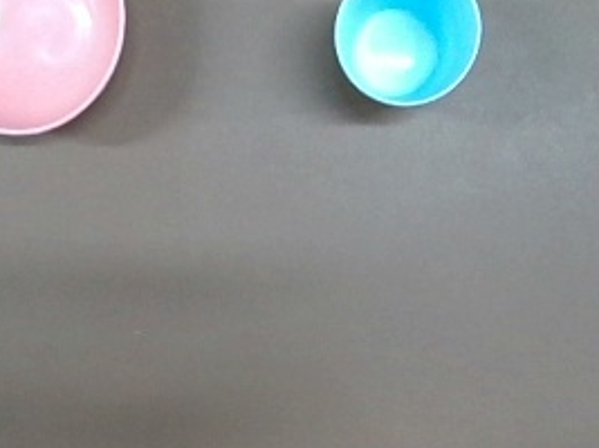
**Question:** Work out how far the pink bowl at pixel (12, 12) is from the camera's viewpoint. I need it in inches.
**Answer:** Looks like 21.6 in.

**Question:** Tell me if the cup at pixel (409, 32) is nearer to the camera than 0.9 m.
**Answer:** yes

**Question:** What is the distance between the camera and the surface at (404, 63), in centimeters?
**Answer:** Depth: 54.5 cm.

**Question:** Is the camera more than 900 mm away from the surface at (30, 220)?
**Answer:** no

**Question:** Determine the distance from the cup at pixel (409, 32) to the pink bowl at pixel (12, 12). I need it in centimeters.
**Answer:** Best guess: 24.6 cm.

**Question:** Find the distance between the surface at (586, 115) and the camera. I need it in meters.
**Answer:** Close to 0.551 m.

